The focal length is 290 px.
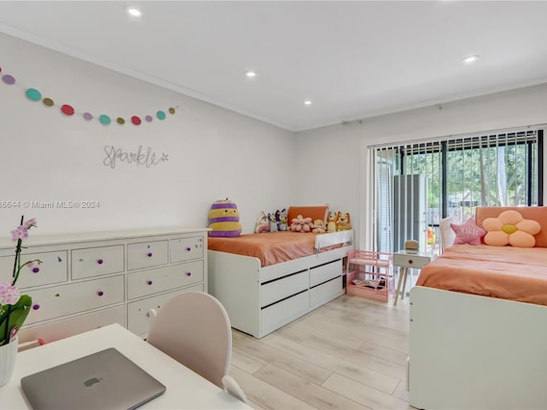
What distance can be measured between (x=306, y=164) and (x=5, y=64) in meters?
3.37

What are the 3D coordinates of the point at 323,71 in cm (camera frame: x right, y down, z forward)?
(45, -120, 260)

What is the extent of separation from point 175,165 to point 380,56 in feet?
7.01

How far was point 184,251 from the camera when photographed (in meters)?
2.56

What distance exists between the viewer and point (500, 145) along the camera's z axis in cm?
298

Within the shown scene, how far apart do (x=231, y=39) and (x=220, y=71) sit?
1.79 feet

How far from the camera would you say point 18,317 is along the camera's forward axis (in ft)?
2.63

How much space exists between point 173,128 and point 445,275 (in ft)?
8.83

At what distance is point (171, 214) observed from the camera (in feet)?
9.75

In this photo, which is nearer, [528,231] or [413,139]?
[528,231]

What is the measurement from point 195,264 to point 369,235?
7.67ft

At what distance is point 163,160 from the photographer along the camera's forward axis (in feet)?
9.51

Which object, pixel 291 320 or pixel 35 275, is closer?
pixel 35 275

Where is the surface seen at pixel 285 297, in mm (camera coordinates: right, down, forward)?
(120, 891, 2779)

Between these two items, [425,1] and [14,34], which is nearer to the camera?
[425,1]

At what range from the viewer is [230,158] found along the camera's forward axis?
357 cm

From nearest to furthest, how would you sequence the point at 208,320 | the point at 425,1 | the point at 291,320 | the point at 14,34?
the point at 208,320
the point at 425,1
the point at 14,34
the point at 291,320

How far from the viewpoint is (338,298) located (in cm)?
351

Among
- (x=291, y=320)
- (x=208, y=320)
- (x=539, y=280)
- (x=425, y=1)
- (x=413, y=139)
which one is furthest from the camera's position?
(x=413, y=139)

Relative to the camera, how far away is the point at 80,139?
2375 millimetres

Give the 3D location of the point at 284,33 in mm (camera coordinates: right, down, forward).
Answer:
(81, -1198, 2022)

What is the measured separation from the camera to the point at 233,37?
2.08 metres

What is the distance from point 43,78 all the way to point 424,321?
302 cm
